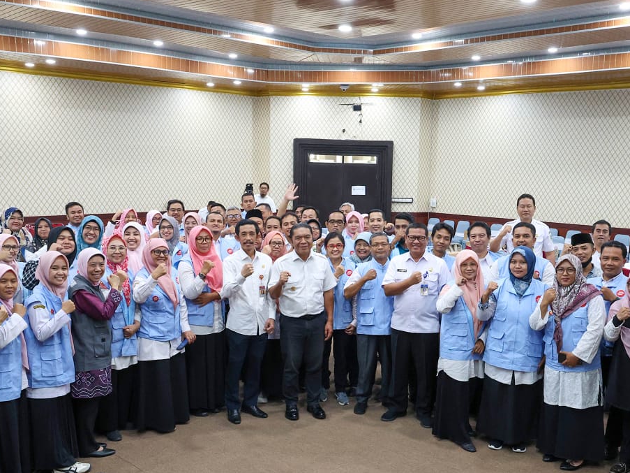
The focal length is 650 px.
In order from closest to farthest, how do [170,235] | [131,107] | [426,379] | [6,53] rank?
[426,379] < [170,235] < [6,53] < [131,107]

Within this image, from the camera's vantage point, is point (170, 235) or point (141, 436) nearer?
point (141, 436)

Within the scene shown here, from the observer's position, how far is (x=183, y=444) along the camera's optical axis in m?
5.18

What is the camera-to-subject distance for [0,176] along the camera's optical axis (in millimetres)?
11342

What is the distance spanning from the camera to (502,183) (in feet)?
43.0

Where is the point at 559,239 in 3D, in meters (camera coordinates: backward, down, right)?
(-11.41, 0.07, 4.34)

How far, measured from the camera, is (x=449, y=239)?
5.82 m

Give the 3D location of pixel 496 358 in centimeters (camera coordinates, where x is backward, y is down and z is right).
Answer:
(-500, 95, 142)

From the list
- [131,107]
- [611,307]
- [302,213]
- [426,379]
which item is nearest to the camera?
[611,307]

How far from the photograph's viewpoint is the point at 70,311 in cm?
439

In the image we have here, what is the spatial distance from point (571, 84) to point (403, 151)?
3504 mm

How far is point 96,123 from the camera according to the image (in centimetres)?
1234

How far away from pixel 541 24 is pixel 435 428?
6.48m

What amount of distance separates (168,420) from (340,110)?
373 inches

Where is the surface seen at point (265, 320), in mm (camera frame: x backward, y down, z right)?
(-5783, 748, -437)

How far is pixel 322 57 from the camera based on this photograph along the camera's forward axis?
12.0 meters

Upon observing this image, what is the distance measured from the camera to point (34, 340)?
4388mm

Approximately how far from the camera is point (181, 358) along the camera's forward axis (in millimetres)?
5525

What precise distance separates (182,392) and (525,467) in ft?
9.41

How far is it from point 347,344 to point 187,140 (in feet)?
26.8

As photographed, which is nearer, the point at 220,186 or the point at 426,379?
the point at 426,379

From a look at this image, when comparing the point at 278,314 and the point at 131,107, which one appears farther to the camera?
the point at 131,107

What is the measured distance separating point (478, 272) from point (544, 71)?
6.87 m
